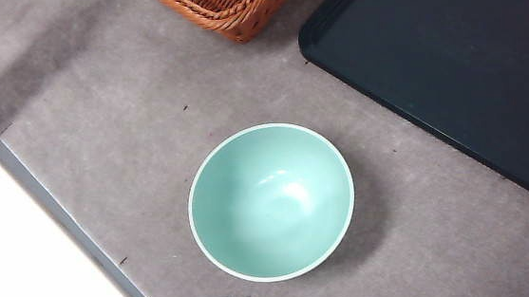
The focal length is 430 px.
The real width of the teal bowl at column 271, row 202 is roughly 11.9 centimetres.
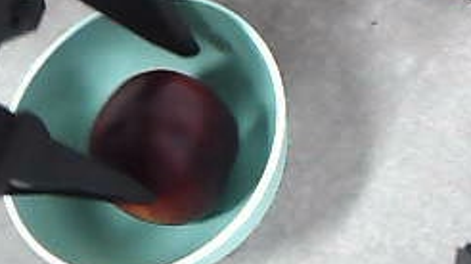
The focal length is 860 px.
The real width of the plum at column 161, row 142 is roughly 5.9 centimetres.
